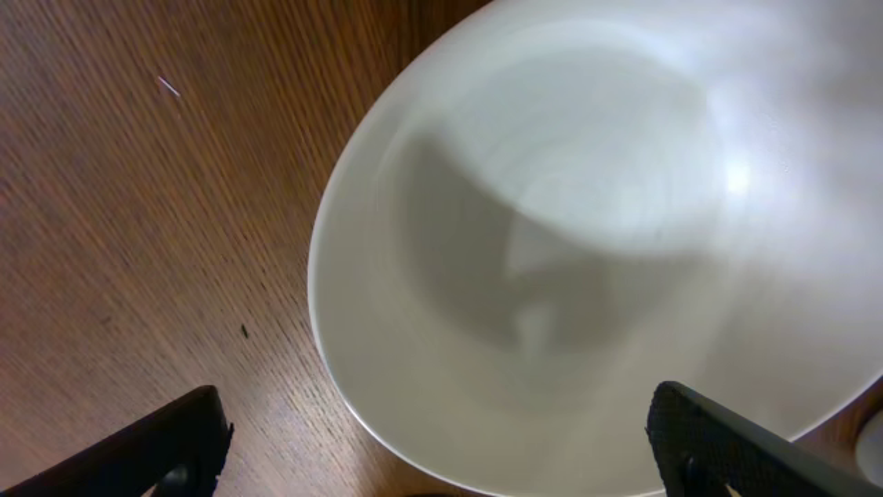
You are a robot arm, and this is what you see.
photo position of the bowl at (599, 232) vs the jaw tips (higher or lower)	higher
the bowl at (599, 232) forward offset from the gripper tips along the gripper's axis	1.9 in
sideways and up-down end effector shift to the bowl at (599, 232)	right: 1.8 in and up: 0.8 in
